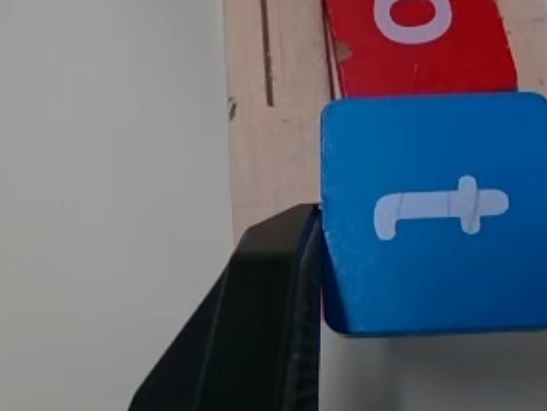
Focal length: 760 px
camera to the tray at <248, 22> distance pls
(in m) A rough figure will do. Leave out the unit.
0.14
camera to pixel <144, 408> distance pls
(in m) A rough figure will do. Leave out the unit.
0.07
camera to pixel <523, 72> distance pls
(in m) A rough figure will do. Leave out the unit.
0.13
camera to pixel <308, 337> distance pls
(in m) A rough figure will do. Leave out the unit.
0.08
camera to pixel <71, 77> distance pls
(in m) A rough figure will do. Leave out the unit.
0.14
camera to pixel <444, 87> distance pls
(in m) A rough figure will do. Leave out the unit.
0.12
